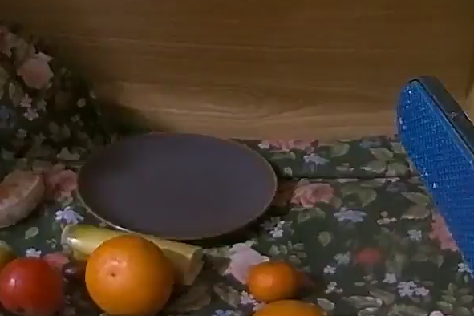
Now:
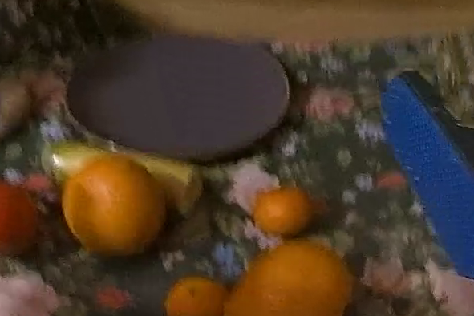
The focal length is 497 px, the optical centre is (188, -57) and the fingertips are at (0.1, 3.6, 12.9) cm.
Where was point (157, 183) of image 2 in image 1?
[165, 256]
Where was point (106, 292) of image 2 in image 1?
out of view
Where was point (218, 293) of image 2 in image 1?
out of view
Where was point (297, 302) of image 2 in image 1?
out of view
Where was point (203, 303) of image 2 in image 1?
out of view
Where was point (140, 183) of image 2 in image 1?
[150, 254]
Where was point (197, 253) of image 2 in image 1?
out of view
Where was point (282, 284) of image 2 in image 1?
out of view
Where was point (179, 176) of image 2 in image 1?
[183, 253]
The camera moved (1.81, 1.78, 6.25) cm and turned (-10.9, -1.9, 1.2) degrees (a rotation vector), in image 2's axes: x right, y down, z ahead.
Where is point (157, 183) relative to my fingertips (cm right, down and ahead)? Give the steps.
Match in image 1: (165, 256)
Lens distortion: too large to triangulate
Depth ≈ 26.6 cm
Right of the camera ≈ -1.8 cm
Down from the camera ≈ 14.0 cm
Offset = (right, down, depth) - fingertips = (-1.8, 14.0, 26.6) - (0.1, 3.6, 12.9) = (-1.9, 10.4, 13.7) cm
If I closed now, would that point be between the fingertips? no
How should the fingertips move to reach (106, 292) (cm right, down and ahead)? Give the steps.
Match in image 1: out of view, so can't triangulate
Depth ≈ 22.7 cm
Right of the camera ≈ -4.7 cm
Down from the camera ≈ 19.7 cm
Offset = (right, down, depth) - fingertips = (-4.7, 19.7, 22.7) - (0.1, 3.6, 12.9) = (-4.8, 16.1, 9.8) cm
If I closed now, would that point be between the fingertips? no
